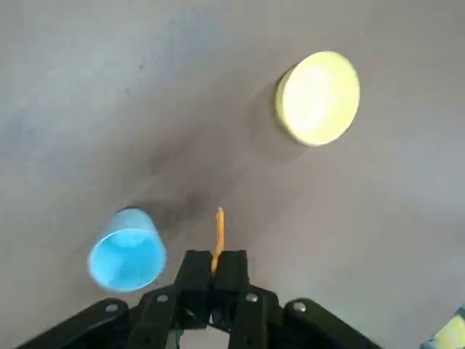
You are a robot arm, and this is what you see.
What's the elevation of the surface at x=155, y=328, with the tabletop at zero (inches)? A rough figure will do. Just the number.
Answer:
12
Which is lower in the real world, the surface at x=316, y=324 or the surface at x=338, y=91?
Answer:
surface at x=338, y=91
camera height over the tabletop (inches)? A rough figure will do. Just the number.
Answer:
15
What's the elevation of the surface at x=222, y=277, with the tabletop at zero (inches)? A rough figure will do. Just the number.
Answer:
11
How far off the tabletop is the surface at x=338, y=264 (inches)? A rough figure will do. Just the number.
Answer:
0
